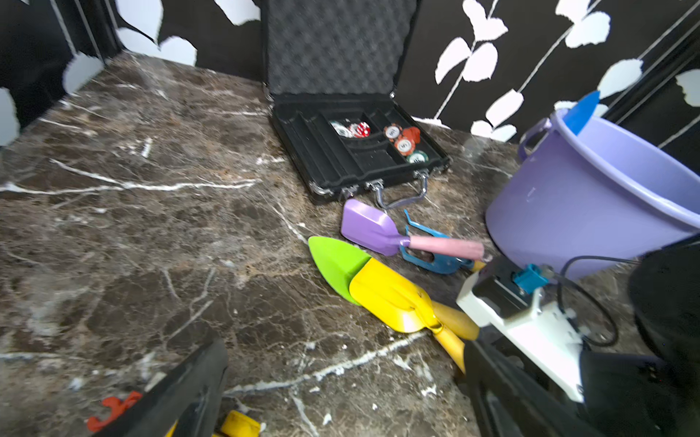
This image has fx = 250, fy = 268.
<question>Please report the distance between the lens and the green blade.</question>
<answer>28.3cm</answer>
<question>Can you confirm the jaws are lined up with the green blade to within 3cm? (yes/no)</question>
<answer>no</answer>
